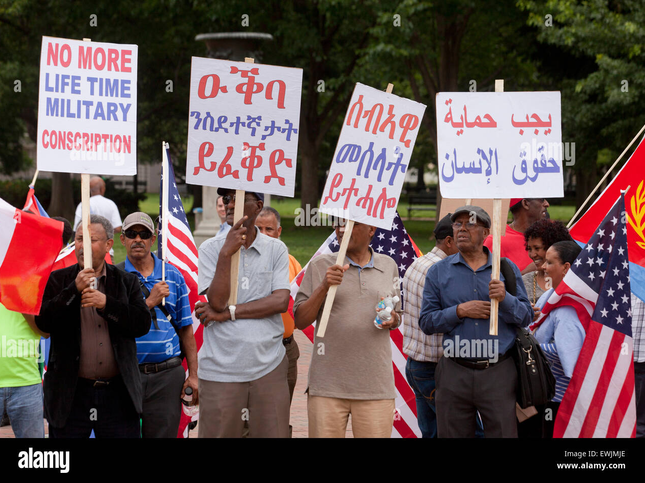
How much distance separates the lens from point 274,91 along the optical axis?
16.8ft

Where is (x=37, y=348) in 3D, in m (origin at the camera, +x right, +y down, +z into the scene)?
(-1.86, 0.70, 5.33)

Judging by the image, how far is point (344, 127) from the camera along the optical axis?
208 inches

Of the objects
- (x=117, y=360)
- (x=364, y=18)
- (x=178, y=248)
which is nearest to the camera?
(x=117, y=360)

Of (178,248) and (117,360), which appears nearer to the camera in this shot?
(117,360)

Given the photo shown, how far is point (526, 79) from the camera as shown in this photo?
28100 millimetres

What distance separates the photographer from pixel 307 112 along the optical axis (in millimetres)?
28500

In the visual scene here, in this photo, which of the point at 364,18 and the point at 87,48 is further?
the point at 364,18

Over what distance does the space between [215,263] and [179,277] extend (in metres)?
0.84

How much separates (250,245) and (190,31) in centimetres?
2362

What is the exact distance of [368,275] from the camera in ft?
16.9

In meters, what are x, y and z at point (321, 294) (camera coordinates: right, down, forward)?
(0.00, 0.32, 4.96)

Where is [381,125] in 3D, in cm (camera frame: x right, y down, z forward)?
(39, -76, 535)

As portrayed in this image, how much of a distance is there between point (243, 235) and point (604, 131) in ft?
57.4

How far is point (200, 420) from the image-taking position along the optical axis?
16.1 feet

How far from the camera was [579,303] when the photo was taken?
18.2 ft

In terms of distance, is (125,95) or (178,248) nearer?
(125,95)

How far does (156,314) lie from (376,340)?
1519 millimetres

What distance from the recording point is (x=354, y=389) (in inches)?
196

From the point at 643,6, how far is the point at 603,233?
1299 cm

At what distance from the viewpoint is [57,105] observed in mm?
5217

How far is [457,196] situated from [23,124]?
35.0m

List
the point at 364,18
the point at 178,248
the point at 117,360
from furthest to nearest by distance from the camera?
the point at 364,18
the point at 178,248
the point at 117,360
